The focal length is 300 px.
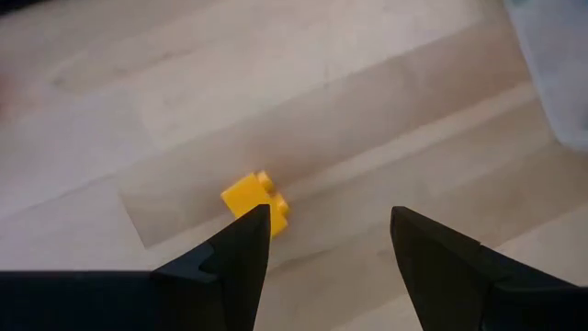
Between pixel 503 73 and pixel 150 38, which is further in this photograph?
pixel 503 73

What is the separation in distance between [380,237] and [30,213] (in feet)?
0.685

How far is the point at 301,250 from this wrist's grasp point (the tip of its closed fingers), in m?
0.084

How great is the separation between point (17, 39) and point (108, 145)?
2.97 inches

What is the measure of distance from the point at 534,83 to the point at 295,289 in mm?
212

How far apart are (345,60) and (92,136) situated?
158 millimetres

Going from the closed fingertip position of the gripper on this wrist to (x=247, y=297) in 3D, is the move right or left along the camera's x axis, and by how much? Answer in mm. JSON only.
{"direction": "left", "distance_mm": 23}

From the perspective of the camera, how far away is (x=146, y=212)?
176 mm

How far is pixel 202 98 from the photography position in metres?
0.177

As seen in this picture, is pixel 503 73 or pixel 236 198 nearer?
pixel 236 198

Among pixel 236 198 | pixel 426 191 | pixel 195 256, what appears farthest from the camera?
pixel 426 191

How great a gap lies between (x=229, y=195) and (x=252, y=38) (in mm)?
97

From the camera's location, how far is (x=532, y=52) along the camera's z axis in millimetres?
200

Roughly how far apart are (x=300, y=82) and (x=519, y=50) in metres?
0.152

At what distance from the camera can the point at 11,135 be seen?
0.167m

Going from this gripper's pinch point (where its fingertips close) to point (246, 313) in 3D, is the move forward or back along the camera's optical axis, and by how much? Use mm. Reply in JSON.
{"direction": "back", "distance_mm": 32}

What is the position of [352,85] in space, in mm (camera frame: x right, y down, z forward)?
(35, -53, 187)

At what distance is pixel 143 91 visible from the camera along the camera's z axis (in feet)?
0.569

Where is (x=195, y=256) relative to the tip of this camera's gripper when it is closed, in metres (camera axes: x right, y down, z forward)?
(-0.033, 0.001, -0.043)

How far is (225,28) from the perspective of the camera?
178 mm

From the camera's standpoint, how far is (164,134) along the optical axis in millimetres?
175

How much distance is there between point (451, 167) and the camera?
196 mm

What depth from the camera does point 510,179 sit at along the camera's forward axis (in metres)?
0.201

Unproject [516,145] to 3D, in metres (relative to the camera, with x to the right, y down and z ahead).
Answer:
(0.150, -0.016, 0.201)

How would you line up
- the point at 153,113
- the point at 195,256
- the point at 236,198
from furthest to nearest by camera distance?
the point at 153,113, the point at 236,198, the point at 195,256

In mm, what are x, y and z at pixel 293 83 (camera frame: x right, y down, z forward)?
(-2, -53, 183)

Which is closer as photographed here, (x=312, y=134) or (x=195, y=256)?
(x=195, y=256)
